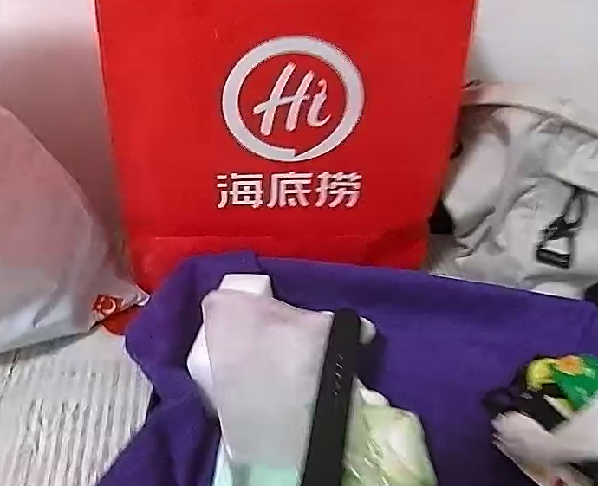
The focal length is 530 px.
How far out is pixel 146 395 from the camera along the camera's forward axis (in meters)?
0.324

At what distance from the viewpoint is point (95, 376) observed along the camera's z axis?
332mm

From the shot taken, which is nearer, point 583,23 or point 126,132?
point 126,132

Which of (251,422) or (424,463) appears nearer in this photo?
(251,422)

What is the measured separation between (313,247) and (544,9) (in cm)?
32.0

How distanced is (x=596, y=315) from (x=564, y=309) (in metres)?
0.031

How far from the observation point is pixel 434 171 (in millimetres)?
374

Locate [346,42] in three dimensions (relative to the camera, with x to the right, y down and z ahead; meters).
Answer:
(0.029, -0.124, 0.309)

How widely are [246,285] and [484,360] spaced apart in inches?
7.18

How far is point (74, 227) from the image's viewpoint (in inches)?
13.49

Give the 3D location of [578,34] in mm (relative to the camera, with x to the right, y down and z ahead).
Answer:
(267, -222, 445)

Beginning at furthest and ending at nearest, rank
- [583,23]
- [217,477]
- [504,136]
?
[583,23]
[504,136]
[217,477]

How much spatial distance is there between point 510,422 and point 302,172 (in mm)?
207

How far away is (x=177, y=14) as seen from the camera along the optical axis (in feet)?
0.932

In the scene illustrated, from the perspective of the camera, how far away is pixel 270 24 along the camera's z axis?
296 mm

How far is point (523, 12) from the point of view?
0.429 m

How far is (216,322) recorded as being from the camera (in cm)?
29.5
